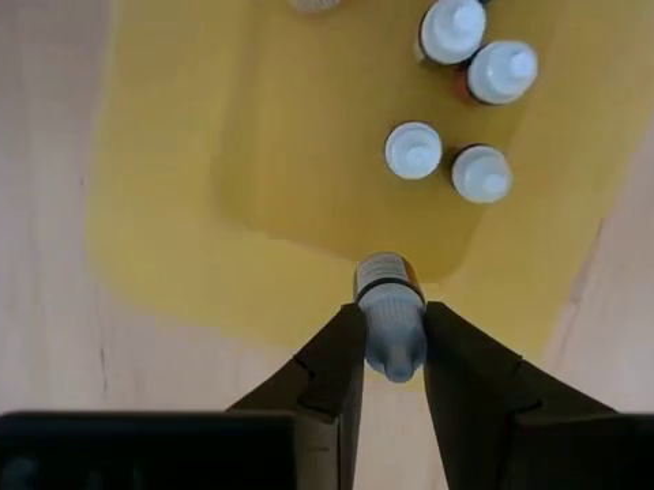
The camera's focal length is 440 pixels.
Prompt: Judging from the image, how far is the surface at x=243, y=302 from the surface at x=638, y=168? Use centimetres. A rough figure will do.
Response: 18

Prompt: What's the camera depth reading for the surface at x=529, y=350? Use centimetres. A rough figure will do.
Response: 20

Prompt: Please determine whether the surface at x=123, y=338 is closer to the camera than the surface at x=477, y=411. (Y/N)
Response: N.

Prompt: From the surface at x=266, y=319, how far is the surface at x=320, y=293? Use centimetres. A rough figure will do.
Response: 3

Prompt: Tell me the distance from the viewpoint to the surface at x=243, y=302. Use centimetres. A rough figure will do.
Response: 21

Prompt: Is the surface at x=638, y=168 at less than 9 centimeters from the camera? (Y/N)
Response: N.

Prompt: What's the camera's distance to the surface at x=266, y=319? Use centimetres. A rough figure will do.
Response: 21

